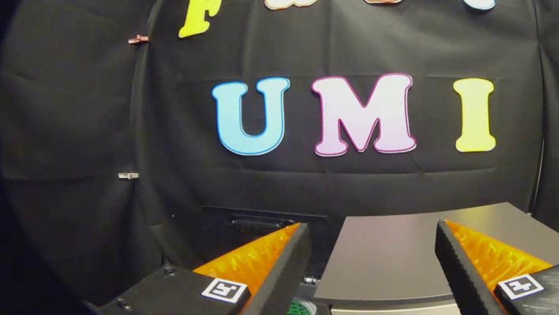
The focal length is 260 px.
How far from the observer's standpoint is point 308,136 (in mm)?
917

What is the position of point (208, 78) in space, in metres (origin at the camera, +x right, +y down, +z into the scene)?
(-0.320, -0.355, 1.037)

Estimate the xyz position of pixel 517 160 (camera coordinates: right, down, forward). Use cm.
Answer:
(84.4, 4.9, 65.5)

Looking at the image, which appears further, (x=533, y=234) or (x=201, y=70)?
(x=201, y=70)

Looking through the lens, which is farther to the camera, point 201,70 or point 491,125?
point 201,70

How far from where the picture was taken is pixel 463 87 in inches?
27.40

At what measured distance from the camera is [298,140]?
0.93 meters

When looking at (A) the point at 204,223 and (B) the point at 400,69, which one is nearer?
(B) the point at 400,69

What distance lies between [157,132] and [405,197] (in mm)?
1119

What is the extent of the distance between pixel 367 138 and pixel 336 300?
2.230 ft

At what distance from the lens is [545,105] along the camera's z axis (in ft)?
1.82

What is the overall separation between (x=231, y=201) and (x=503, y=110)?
1.12m

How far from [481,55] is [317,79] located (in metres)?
0.63

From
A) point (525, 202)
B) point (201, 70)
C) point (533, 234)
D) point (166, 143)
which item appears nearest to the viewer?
point (533, 234)

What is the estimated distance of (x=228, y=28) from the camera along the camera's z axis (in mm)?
993

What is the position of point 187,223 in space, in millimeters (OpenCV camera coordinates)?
(-461, 358, 1155)

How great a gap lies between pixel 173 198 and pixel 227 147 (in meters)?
0.43

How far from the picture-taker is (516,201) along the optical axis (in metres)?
0.68

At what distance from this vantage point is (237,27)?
978 millimetres

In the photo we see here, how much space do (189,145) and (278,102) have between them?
1.501 feet

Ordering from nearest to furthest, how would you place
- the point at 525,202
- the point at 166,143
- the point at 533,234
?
the point at 533,234 < the point at 525,202 < the point at 166,143

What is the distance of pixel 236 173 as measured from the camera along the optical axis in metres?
1.02

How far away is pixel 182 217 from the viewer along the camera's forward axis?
3.802 feet
